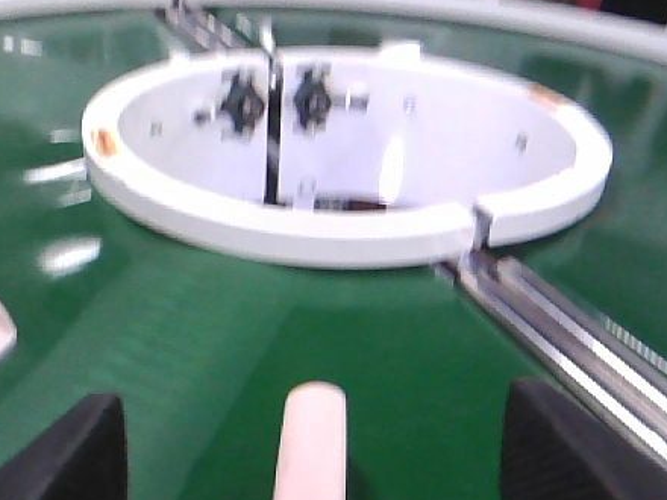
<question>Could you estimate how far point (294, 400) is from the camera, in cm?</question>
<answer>45.5 centimeters.</answer>
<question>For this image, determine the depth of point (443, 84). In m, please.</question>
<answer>1.137 meters.</answer>
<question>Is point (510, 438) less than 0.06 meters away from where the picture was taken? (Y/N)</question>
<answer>N.</answer>
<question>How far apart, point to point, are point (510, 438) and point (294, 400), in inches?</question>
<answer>12.9 inches.</answer>
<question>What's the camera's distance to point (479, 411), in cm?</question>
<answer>54.4 centimeters.</answer>
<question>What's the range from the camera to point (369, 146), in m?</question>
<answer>1.193 meters.</answer>
